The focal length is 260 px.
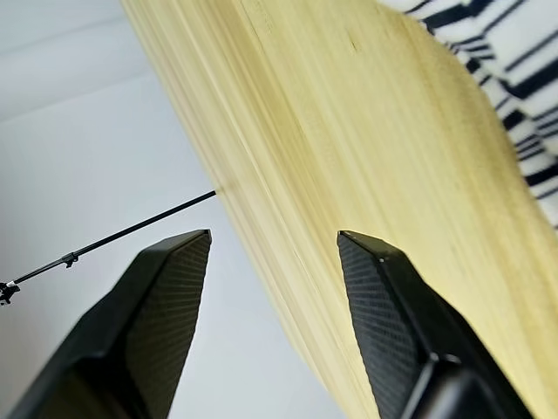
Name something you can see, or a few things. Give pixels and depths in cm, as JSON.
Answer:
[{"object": "striped cloth", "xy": [523, 86], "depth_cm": 6.7}]

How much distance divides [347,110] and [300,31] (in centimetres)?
5.2

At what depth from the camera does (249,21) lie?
7.50 inches

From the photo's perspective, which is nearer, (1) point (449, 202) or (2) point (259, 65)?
(1) point (449, 202)

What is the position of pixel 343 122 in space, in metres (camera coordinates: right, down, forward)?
(0.036, -0.057, 0.149)

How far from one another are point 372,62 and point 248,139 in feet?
0.70

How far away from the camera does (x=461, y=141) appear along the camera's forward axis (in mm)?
93

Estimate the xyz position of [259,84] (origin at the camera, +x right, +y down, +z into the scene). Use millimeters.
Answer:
(-18, -117, 221)

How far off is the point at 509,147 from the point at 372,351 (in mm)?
73

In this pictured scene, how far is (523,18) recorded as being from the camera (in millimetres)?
60

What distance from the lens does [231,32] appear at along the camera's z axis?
0.733 feet

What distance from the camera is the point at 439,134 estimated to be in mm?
100

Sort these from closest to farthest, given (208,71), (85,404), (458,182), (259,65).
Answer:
(85,404) < (458,182) < (259,65) < (208,71)

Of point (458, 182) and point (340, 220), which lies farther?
point (340, 220)

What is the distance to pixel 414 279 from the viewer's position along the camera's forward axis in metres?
0.06

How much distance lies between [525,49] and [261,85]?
0.19 meters

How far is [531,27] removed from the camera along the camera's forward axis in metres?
0.06

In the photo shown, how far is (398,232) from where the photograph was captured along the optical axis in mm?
148
